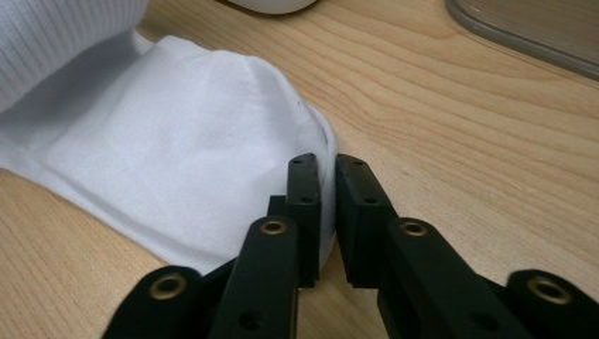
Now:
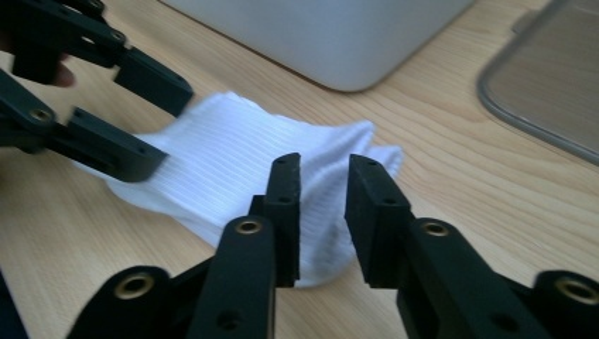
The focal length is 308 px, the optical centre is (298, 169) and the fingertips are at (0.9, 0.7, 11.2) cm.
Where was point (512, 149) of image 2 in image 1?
[487, 68]
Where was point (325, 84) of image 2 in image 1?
[252, 7]
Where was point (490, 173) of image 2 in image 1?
[459, 100]
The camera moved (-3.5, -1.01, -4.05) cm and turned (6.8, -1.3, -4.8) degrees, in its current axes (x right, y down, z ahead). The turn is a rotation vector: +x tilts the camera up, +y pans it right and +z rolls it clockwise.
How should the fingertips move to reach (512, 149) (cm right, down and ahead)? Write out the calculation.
Match in image 1: (487, 68)
Lens distortion: small
Corrected for the turn = (487, 68) rotated by (-6.8, 1.3, 4.8) degrees = (497, 122)
Disparity in y = 122 - 149 = -27 px
Pixels from centre = 122 - 169 = -47 px
Depth = (focal length * move down - pixels from centre * move ahead) / disparity = (308 * (-1.01) - (-47) * (-4.05)) / (-27) = (-311.08 - 190.35) / (-27) = -501.43 / (-27) = 18.6 cm
Right of the camera = (x - centre x) * depth / focal length = (512 - 298) * 18.6 / 308 = 12.9 cm
Down from the camera = (y - centre y) * depth / focal length = (149 - 169) * 18.6 / 308 = -1.2 cm
From the fingertips = (right, down, depth) - fingertips = (12.9, -1.2, 18.6) - (0.9, 0.7, 11.2) = (12.0, -1.9, 7.4) cm
Would closing now pinch that exact spot? no
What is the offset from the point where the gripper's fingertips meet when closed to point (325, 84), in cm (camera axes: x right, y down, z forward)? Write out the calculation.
Match in image 1: (252, 7)
Lens distortion: small
Corrected for the turn = (252, 7) rotated by (-6.8, 1.3, 4.8) degrees = (273, 49)
Disparity in x = 273 - 325 = -52 px
Pixels from centre = 273 - 298 = -25 px
Depth = (focal length * move right - pixels from centre * move ahead) / disparity = (308 * (-3.5) - (-25) * (-4.05)) / (-52) = (-1078 - 101.25) / (-52) = -1179.25 / (-52) = 22.7 cm
Right of the camera = (x - centre x) * depth / focal length = (325 - 298) * 22.7 / 308 = 2.0 cm
Down from the camera = (y - centre y) * depth / focal length = (84 - 169) * 22.7 / 308 = -6.3 cm
From the fingertips = (right, down, depth) - fingertips = (2.0, -6.3, 22.7) - (0.9, 0.7, 11.2) = (1.1, -7.0, 11.5) cm
Would closing now pinch that exact spot? no
